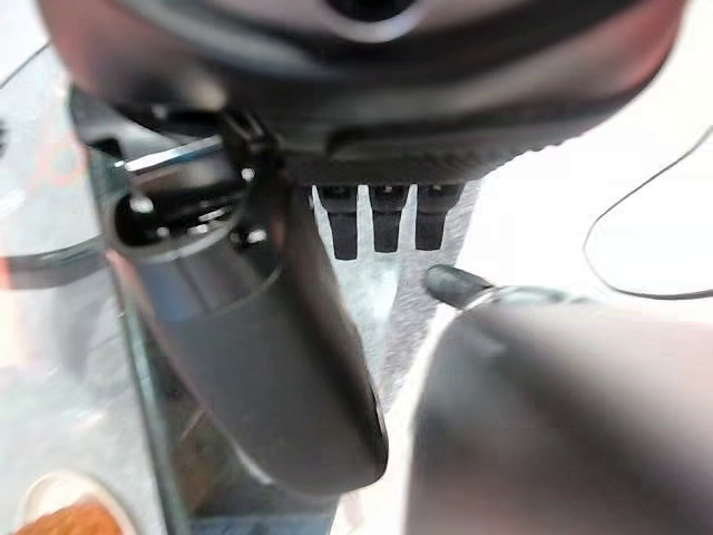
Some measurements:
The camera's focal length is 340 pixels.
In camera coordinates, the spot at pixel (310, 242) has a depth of 6.2 cm.
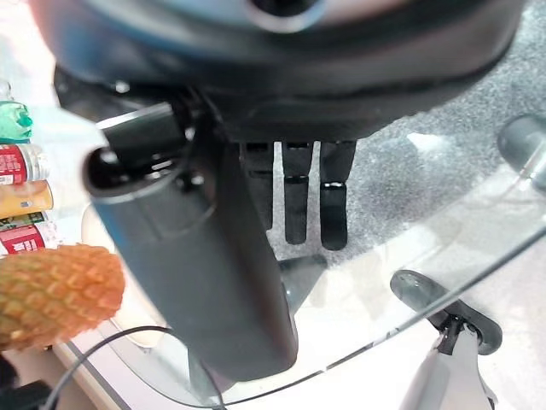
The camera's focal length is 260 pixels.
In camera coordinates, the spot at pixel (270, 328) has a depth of 7.2 cm.
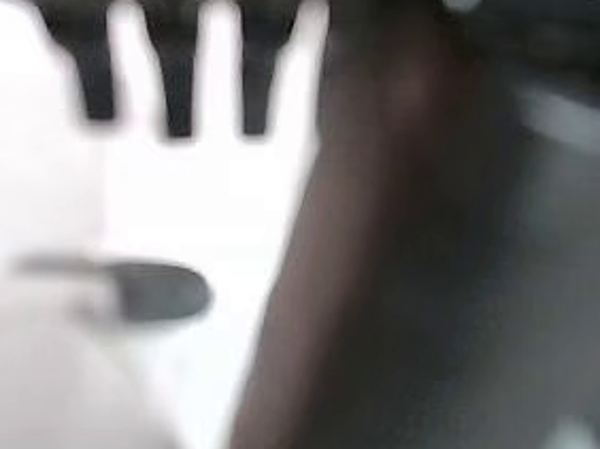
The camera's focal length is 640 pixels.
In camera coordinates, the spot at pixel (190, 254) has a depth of 55.5 cm.
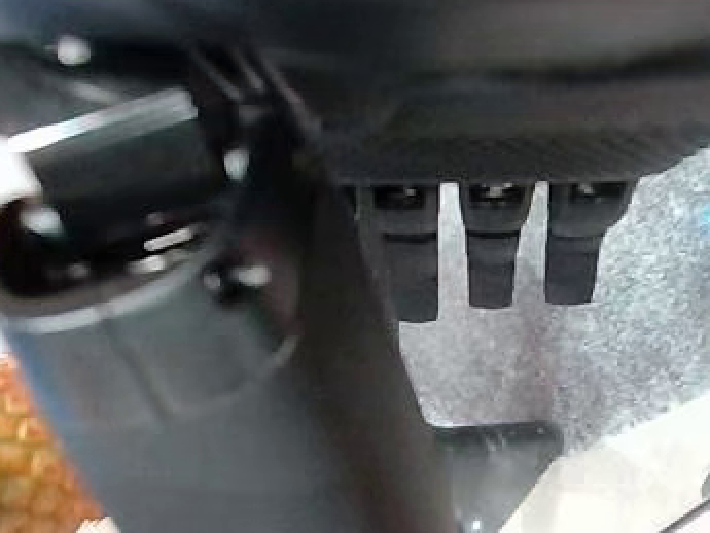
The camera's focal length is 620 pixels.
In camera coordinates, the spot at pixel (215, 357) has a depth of 4.6 cm.
